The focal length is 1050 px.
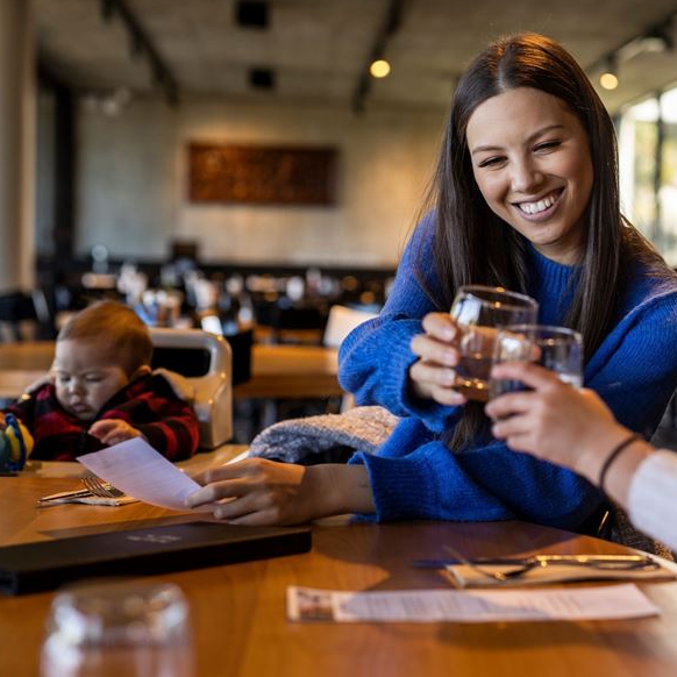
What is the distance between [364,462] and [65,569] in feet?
1.69

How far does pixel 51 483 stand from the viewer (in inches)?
65.6

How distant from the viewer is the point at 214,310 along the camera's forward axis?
734cm

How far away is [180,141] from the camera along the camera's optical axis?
16057mm

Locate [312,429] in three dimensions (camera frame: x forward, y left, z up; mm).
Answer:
(1685, 42, -147)

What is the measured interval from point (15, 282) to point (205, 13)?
330cm

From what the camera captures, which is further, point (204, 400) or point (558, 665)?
point (204, 400)

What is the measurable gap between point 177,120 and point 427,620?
15.6 metres

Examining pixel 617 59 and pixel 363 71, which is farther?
pixel 363 71

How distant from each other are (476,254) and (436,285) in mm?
84

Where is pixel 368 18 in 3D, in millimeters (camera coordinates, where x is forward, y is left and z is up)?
(10265, -292, 3148)

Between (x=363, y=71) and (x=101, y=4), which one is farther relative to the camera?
(x=363, y=71)

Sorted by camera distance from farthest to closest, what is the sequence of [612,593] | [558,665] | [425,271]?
[425,271]
[612,593]
[558,665]

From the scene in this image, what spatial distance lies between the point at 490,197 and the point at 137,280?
6.48 m

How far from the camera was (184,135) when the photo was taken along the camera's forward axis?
16.0 m

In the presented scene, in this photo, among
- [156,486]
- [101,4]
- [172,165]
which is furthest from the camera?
[172,165]

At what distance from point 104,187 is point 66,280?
6387 millimetres

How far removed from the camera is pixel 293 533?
1270mm

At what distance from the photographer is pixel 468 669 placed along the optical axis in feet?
3.02

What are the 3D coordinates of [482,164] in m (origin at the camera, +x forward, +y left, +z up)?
(1.61, -0.22, 0.27)

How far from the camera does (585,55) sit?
37.1 ft

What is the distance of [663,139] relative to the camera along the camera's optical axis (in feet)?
41.2

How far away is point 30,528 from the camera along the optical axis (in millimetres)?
1346
